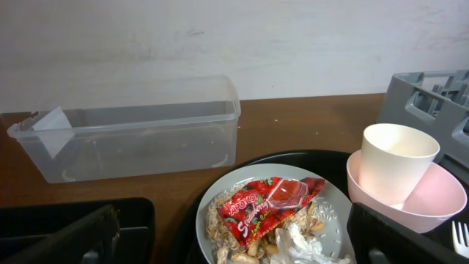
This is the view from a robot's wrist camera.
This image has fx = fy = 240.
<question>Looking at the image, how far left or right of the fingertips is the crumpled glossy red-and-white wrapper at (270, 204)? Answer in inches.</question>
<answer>1.6 in to the right</answer>
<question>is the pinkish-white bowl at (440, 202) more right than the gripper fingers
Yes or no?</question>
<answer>yes</answer>
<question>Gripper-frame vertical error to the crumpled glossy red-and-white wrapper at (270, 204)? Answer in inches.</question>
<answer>4.4 in down</answer>
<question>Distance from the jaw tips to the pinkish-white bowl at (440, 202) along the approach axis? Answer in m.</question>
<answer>~0.139 m</answer>
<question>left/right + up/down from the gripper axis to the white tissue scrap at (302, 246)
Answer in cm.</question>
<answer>6.5 cm to the right; 12.4 cm down</answer>
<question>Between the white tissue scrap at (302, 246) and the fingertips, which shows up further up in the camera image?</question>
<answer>the fingertips</answer>
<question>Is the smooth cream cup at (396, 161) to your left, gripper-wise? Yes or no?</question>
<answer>no</answer>
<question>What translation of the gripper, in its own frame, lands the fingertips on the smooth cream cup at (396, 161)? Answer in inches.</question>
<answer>6.9 in to the right; 2.7 in down; 5.7 in forward</answer>
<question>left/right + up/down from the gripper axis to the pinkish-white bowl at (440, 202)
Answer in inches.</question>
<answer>9.3 in to the right; 4.7 in down</answer>
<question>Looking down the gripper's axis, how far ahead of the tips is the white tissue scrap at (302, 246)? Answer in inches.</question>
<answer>~3.3 in</answer>
